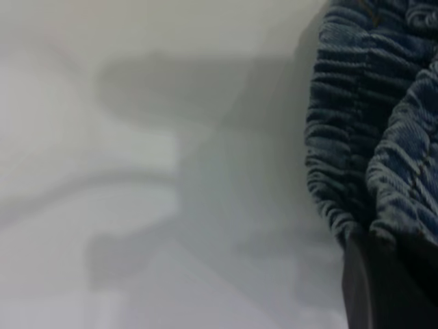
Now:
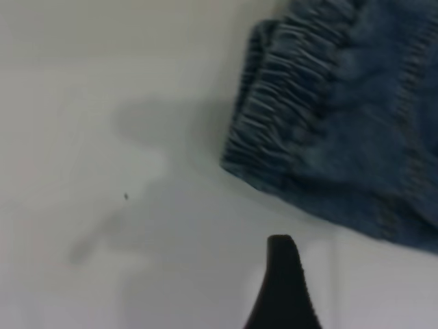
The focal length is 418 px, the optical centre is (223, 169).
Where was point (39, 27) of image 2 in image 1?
out of view
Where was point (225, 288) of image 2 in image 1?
out of view
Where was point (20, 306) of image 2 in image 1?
out of view
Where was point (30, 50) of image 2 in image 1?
out of view
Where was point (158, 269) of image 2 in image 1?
out of view
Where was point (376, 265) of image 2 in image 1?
out of view
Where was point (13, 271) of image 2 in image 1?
out of view
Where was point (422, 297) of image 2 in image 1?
out of view
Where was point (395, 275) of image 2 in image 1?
out of view
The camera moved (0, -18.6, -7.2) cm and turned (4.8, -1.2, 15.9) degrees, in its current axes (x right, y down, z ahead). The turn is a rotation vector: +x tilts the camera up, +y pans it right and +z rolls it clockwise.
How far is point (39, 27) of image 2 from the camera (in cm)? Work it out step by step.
Match in image 1: out of view, so can't triangulate
Depth by eye ≈ 28.8 cm
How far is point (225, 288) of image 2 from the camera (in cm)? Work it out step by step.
Match in image 1: out of view, so can't triangulate
Depth by eye ≈ 26.9 cm
